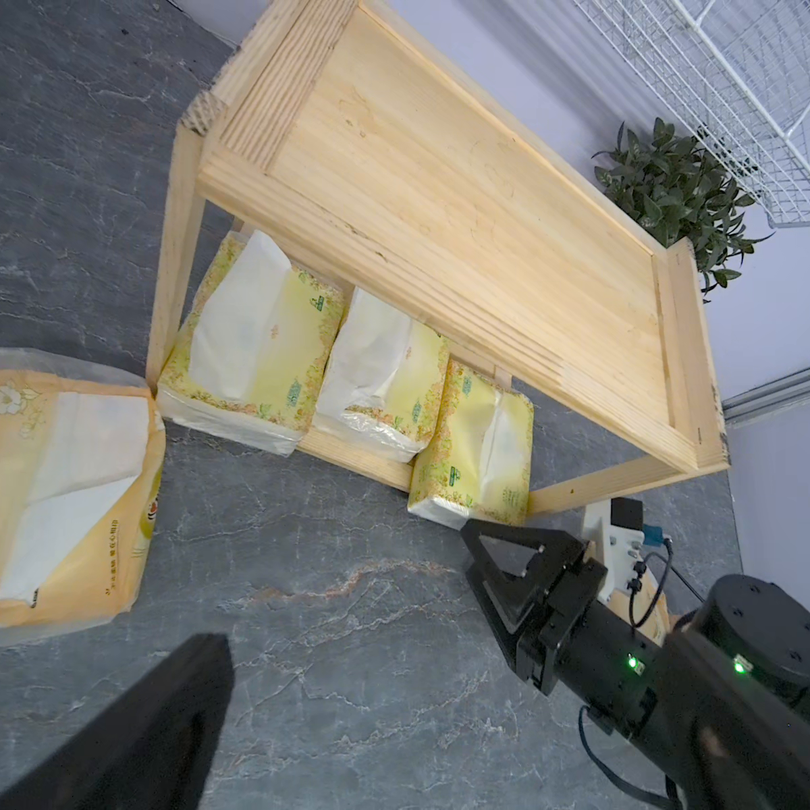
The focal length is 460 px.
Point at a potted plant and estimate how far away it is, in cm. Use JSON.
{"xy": [666, 181], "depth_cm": 47.8}
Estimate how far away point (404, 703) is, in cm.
34.6
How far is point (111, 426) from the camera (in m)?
0.27
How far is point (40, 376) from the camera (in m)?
0.26
